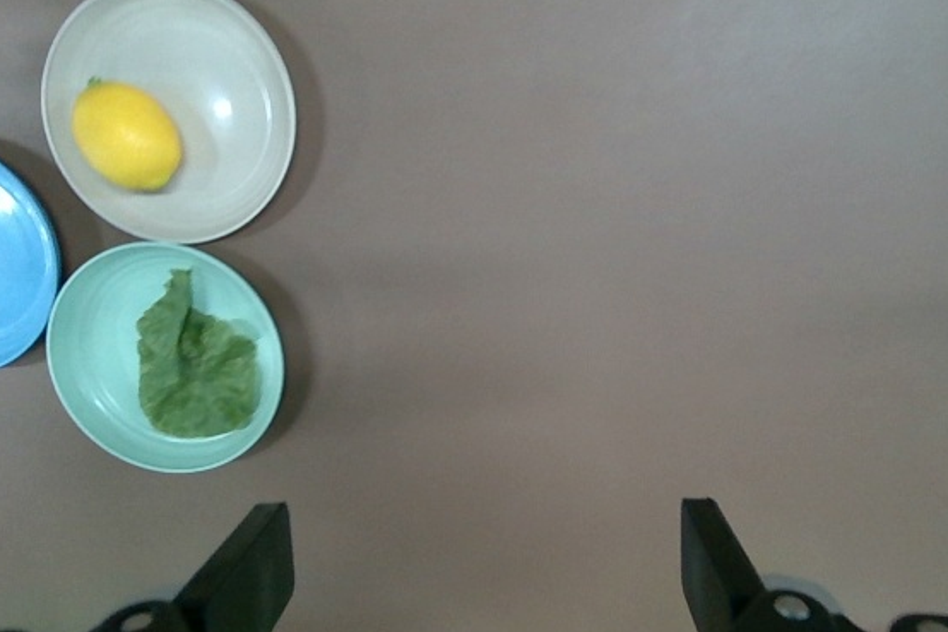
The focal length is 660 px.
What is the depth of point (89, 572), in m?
0.623
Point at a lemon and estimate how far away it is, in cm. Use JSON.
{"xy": [125, 134], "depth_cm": 47.6}
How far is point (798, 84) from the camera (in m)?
0.502
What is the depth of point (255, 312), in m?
0.539
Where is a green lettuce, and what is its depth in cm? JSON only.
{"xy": [197, 365], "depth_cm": 54.9}
